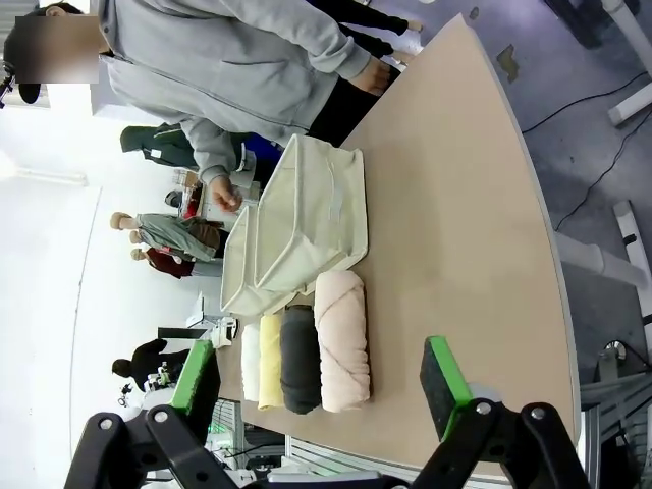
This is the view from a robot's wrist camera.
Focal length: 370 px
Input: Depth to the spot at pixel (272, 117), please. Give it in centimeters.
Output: The distance between the lens and the spot at pixel (272, 117) is 79.1cm.
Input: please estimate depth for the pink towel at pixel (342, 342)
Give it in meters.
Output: The pink towel at pixel (342, 342) sits 0.525m from the camera.
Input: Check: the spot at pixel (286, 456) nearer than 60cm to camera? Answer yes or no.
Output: no
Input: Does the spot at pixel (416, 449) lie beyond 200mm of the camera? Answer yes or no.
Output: yes
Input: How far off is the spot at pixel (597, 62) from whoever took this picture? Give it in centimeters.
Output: The spot at pixel (597, 62) lies at roughly 96.8cm from the camera.
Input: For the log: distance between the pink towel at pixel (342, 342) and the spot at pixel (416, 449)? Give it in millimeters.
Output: The Euclidean distance from the pink towel at pixel (342, 342) to the spot at pixel (416, 449) measures 186mm.
